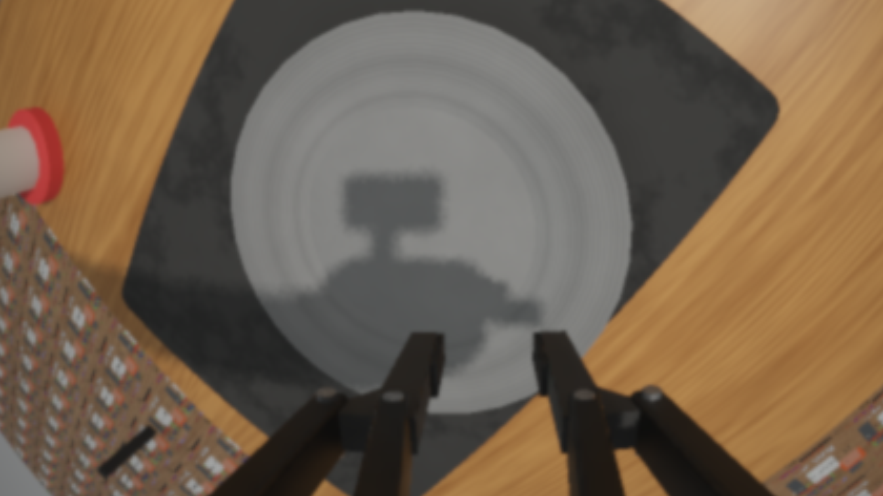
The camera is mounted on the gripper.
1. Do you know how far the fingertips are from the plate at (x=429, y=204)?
143 millimeters
